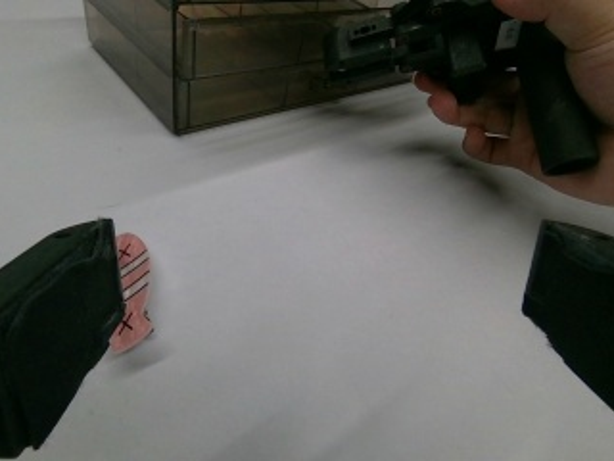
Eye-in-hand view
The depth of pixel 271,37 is 0.238 meters.
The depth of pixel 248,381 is 0.144 meters.
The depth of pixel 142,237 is 0.178 meters.
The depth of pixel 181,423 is 0.129 meters.
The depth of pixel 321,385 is 0.149 meters.
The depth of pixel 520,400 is 0.164 meters.
